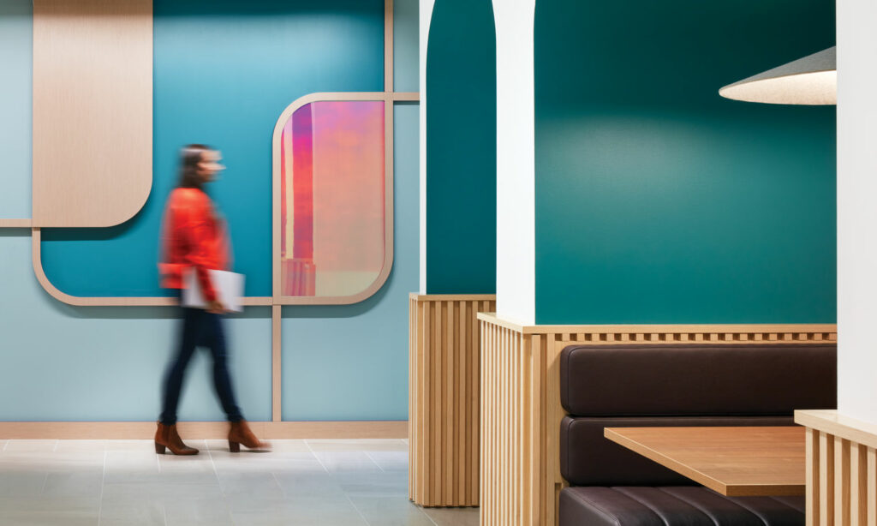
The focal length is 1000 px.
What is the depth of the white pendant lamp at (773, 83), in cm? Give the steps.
Opposite edges: (718, 91), (836, 90)
Real span ~ 31.5 cm
Span in the image = sqrt((836 - 718)**2 + (91 - 90)**2) = 118 px
Depth = focal length * real span / span in the image = 1000 * 31.5 / 118 = 266.9 cm
